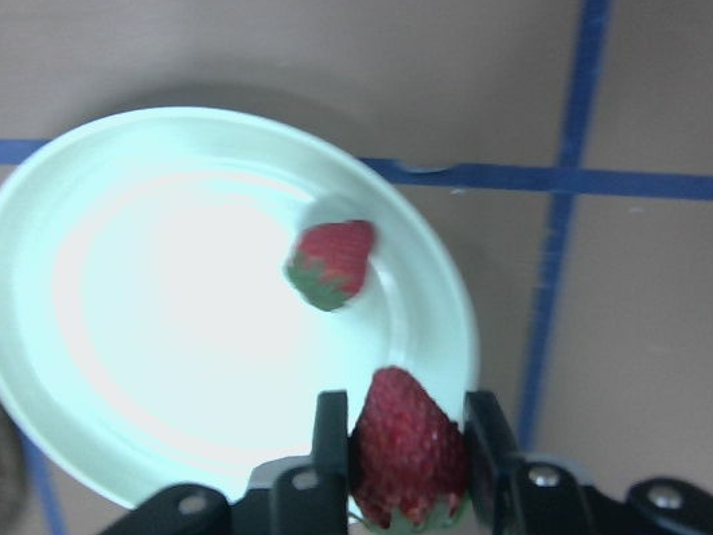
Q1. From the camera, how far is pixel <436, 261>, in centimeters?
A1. 22.8 cm

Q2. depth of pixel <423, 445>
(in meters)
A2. 0.139 m

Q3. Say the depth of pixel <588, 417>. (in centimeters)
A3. 28.4 cm

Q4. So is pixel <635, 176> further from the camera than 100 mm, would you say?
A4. Yes

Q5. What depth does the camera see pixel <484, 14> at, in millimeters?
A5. 212 mm

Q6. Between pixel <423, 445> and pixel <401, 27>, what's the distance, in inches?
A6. 5.7 in

